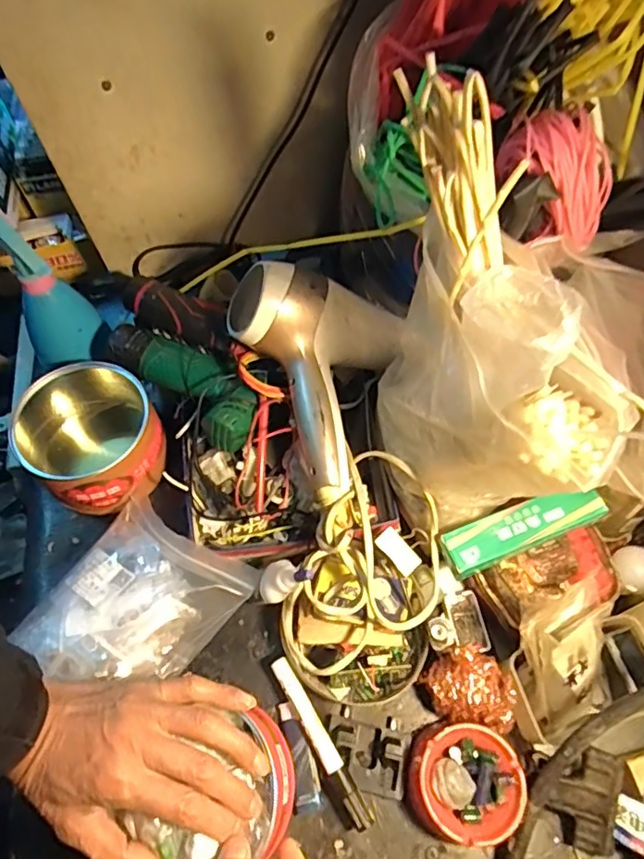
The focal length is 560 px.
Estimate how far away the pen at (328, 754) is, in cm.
45.4
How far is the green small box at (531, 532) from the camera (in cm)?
48.3
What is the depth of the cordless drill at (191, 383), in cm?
56.2
